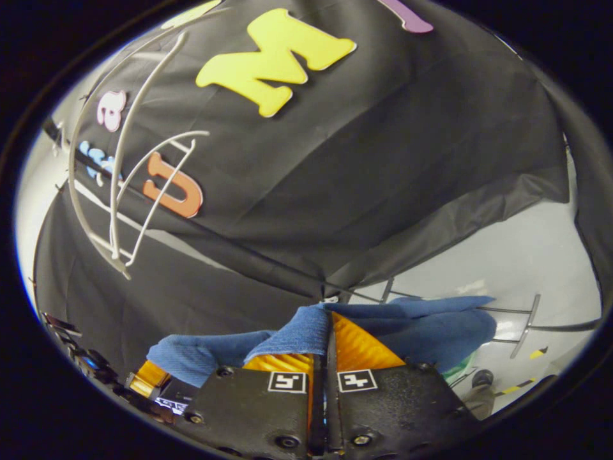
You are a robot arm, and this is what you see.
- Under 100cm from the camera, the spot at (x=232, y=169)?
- Yes
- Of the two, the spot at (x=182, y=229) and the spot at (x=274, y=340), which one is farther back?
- The spot at (x=182, y=229)
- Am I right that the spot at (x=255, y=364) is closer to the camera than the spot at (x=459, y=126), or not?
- Yes
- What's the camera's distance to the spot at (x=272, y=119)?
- Approximately 47.6cm
